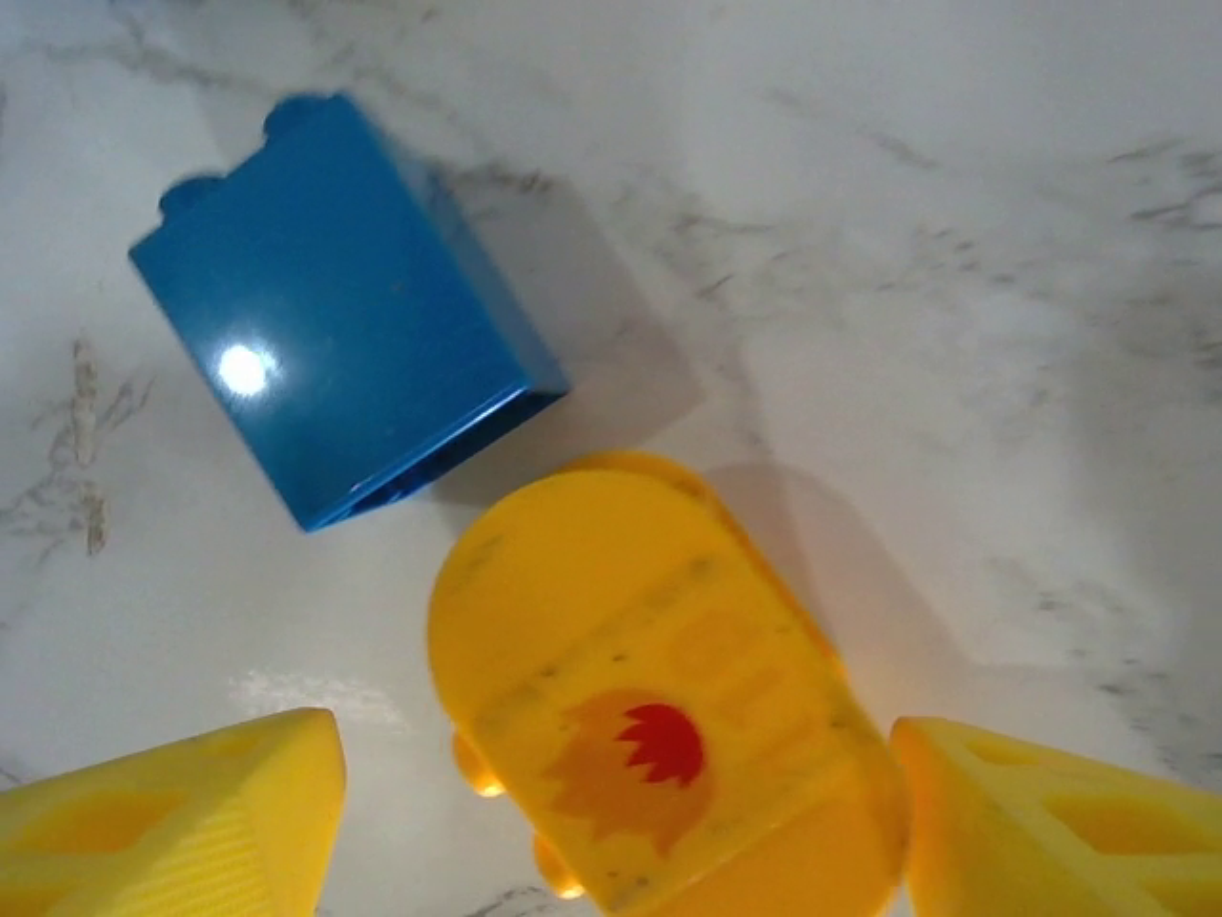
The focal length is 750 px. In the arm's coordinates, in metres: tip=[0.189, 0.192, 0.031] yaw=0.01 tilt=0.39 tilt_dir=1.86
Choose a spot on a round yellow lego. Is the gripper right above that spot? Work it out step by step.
Round yellow lego: pixel (650, 736)
Going straight down, the gripper lands at: (615, 754)
Error right in the picture ~ 0.004 m
Error up in the picture ~ 0.007 m
Picture right, in the arm's axes = (cos(yaw), sin(yaw)) = (cos(0.01), sin(0.01)) = (1.000, 0.010)
Picture up, in the arm's axes = (-sin(yaw), cos(yaw)) = (-0.010, 1.000)
Move = error right * picture right + error up * picture up = 0.004 * (1.000, 0.010) + 0.007 * (-0.010, 1.000) = (0.004, 0.007) m
Target = tip + move = (0.189, 0.192) + (0.004, 0.007) = (0.193, 0.199) m
Length of the move = sqrt(0.004**2 + 0.007**2) = 0.008 m
Lined up (within 0.02 m)? 0.008 < 0.02, so yes
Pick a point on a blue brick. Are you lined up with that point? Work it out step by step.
Blue brick: pixel (344, 394)
Going straight down, the gripper lands at: (615, 754)
Error right in the picture ~ -0.029 m
Error up in the picture ~ 0.044 m
Picture right, in the arm's axes = (cos(yaw), sin(yaw)) = (cos(0.01), sin(0.01)) = (1.000, 0.010)
Picture up, in the arm's axes = (-sin(yaw), cos(yaw)) = (-0.010, 1.000)
Move = error right * picture right + error up * picture up = -0.029 * (1.000, 0.010) + 0.044 * (-0.010, 1.000) = (-0.029, 0.044) m
Target = tip + move = (0.189, 0.192) + (-0.029, 0.044) = (0.160, 0.236) m
Length of the move = sqrt((-0.029)**2 + 0.044**2) = 0.053 m
Lined up (within 0.02 m)? 0.053 >= 0.02, so no
